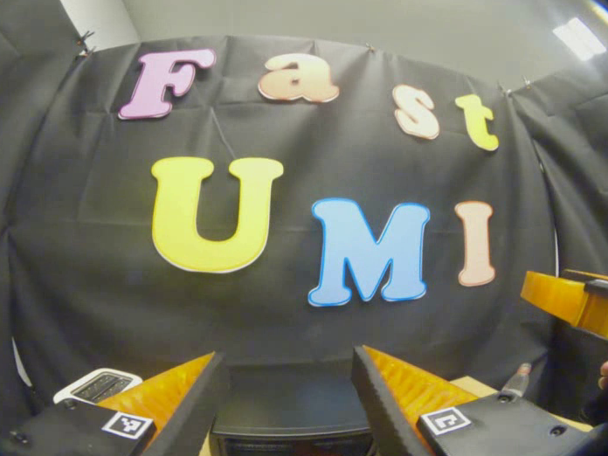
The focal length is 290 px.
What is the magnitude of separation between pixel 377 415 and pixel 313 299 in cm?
61.4

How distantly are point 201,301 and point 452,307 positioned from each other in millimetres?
727

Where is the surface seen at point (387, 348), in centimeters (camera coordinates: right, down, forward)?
(24.2, 38.6, 69.9)

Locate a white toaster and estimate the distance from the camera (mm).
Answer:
(99, 386), 356 mm

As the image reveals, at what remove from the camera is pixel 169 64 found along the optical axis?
0.699 meters

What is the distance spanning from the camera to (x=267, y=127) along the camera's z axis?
2.391 ft

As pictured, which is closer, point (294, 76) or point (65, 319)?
point (65, 319)

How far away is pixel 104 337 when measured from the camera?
1.881ft

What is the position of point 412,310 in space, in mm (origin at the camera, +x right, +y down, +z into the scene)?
(316, 267, 730)

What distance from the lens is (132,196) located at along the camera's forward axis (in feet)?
2.047

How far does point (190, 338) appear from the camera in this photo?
623mm

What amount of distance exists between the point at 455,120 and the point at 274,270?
33.75 inches

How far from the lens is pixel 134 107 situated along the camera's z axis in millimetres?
670

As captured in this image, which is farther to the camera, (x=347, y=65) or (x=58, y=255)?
(x=347, y=65)

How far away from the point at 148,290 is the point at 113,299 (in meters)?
0.114

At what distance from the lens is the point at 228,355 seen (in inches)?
24.98

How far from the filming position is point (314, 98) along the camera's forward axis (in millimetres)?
769

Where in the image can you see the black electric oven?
(292, 423)
